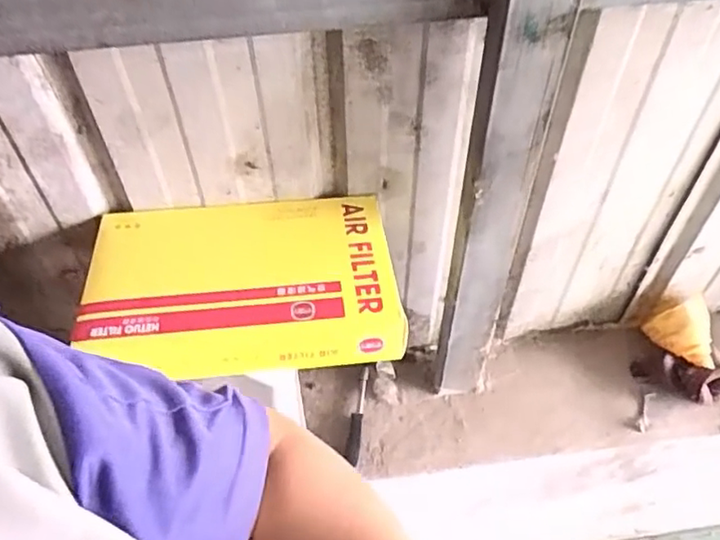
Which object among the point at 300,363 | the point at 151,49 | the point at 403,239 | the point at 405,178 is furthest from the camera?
the point at 403,239

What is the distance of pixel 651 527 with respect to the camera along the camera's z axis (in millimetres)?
1221

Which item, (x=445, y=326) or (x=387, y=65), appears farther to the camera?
(x=445, y=326)

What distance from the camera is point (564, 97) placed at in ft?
1.863

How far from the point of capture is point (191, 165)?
1.965ft

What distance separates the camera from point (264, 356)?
1.783ft

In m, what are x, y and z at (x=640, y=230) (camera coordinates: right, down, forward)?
(0.349, -0.049, 0.757)

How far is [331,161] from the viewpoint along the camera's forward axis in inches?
24.09

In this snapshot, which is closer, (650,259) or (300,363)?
(300,363)

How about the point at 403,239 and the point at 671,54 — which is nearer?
the point at 671,54

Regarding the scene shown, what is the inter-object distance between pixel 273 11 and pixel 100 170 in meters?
0.253

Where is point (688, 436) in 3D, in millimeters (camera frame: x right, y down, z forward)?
(435, 221, 805)

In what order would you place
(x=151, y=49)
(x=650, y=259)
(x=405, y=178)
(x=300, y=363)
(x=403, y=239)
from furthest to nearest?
(x=650, y=259)
(x=403, y=239)
(x=405, y=178)
(x=300, y=363)
(x=151, y=49)

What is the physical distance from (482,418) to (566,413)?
0.117 meters

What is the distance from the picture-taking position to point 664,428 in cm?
80.7

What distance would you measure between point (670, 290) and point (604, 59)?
439 mm

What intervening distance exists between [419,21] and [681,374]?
0.626 metres

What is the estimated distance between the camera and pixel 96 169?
59.2 cm

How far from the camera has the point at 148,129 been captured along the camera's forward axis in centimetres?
55.8

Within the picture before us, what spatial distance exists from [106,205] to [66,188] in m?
0.044

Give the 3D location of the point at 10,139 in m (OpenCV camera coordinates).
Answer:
(-0.312, -0.117, 0.542)

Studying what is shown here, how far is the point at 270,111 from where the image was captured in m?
0.548

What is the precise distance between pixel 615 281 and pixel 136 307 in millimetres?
618
